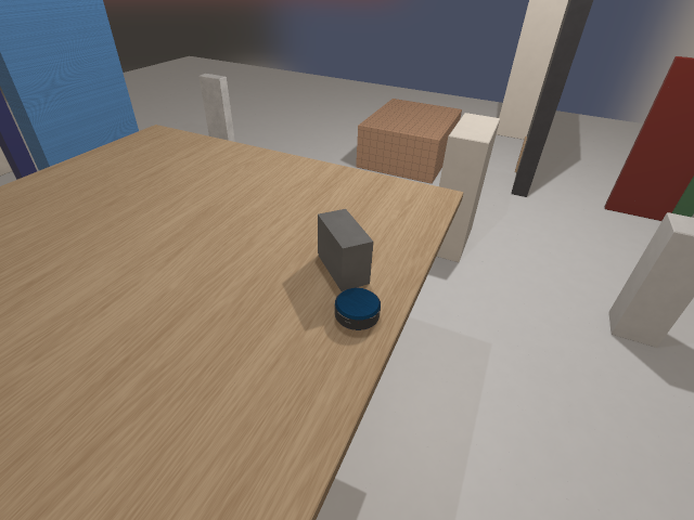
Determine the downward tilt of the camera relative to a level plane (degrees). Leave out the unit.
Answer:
37
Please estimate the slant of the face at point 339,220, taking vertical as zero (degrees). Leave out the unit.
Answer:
90
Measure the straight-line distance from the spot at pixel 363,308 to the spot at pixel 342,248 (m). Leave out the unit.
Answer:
0.118
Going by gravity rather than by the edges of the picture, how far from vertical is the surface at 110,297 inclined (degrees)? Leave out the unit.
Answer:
90
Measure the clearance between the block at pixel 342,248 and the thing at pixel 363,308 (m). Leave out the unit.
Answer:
0.030
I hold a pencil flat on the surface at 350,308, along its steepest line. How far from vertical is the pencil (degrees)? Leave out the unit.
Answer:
89
